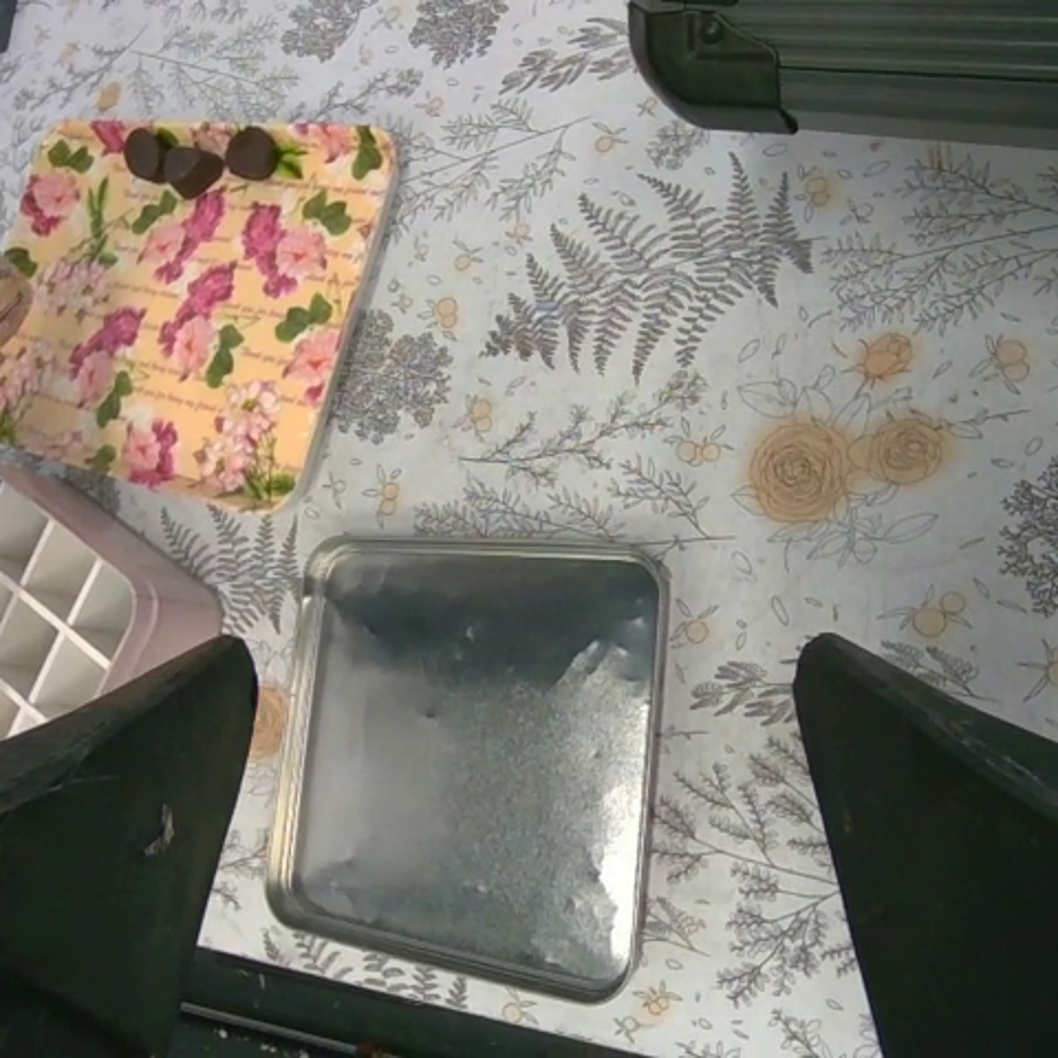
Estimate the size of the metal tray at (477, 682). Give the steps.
True span ≈ 18.6 cm
Edges: (446, 966), (495, 546)
Span in pixels = √((495 - 446)² + (966 - 546)²) = 423 px
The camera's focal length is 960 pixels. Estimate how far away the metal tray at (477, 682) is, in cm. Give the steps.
Distance = focal length · true span / span in pixels = 960 · 18.6 / 423 = 42.2 cm
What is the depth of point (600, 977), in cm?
38.5
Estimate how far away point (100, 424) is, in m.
0.57
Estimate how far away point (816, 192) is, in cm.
40.3
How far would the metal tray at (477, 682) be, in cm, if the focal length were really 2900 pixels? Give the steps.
Distance = focal length · true span / span in pixels = 2900 · 18.6 / 423 = 127.5 cm
